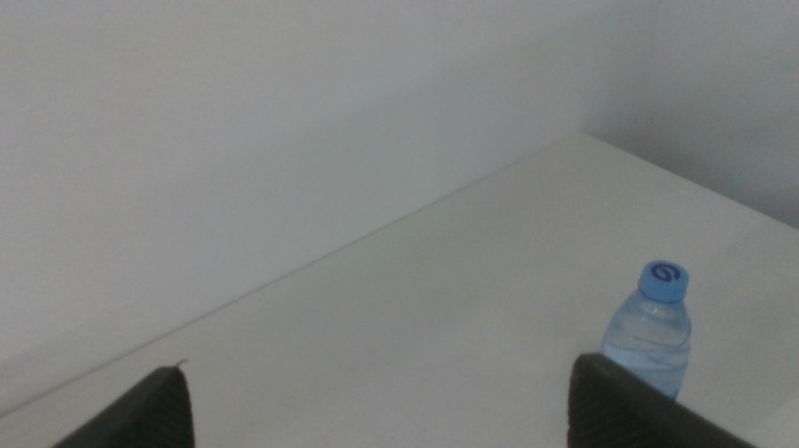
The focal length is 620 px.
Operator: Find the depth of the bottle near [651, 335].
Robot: 18.1in
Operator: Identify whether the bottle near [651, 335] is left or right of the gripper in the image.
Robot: Right
